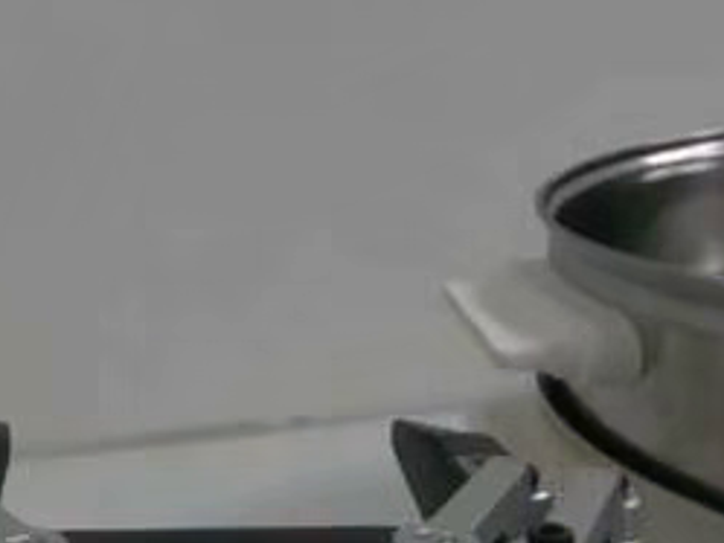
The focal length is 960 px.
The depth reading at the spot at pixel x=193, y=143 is 65 centimeters.
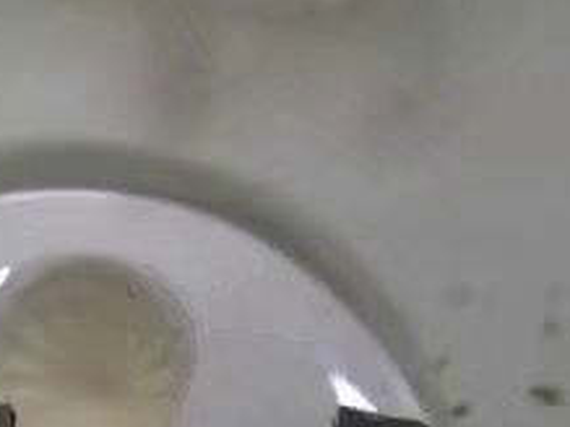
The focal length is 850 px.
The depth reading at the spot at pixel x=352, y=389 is 36 centimeters.
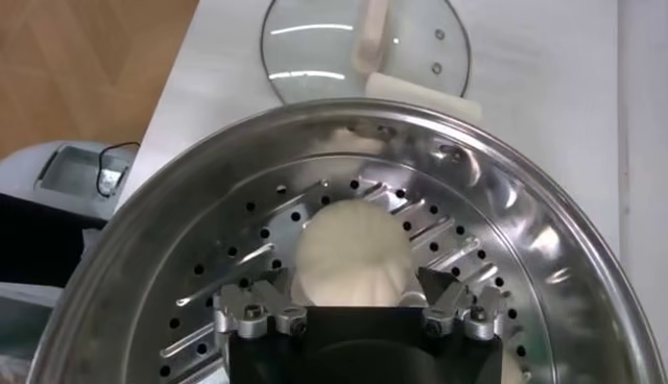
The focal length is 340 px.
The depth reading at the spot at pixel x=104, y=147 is 93 centimeters.
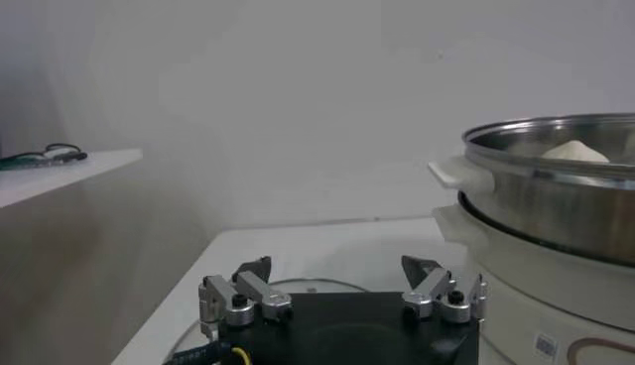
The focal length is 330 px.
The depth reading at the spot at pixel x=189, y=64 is 63 centimeters.
